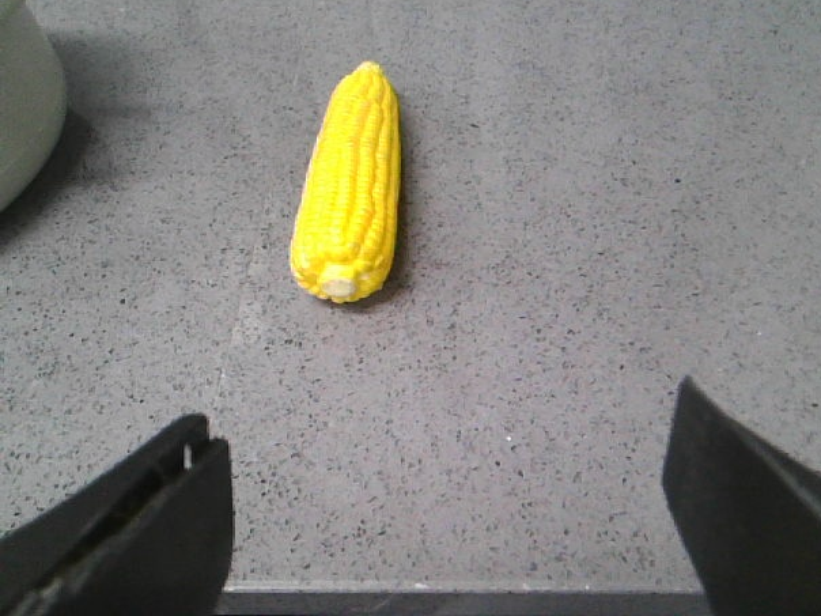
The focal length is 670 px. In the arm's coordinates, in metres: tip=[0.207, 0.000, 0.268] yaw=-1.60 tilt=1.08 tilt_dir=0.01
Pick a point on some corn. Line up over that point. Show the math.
Corn: pixel (351, 188)
Where the gripper would land: below the image
Offset right in the image ~ -0.051 m
Offset up in the image ~ 0.197 m
Image right, in the arm's axes = (cos(yaw), sin(yaw)) = (cos(-1.60), sin(-1.60)) = (-0.029, -1.000)
Image up, in the arm's axes = (-sin(yaw), cos(yaw)) = (1.000, -0.029)
Move = offset right * image right + offset up * image up = -0.051 * (-0.029, -1.000) + 0.197 * (1.000, -0.029) = (0.198, 0.045) m
New position = tip + move = (0.207, 0.000) + (0.198, 0.045) = (0.405, 0.045) m
Distance to move = sqrt(0.198**2 + 0.045**2) = 0.203 m
Lined up before the move (within 0.02 m)? 0.203 >= 0.02, so no
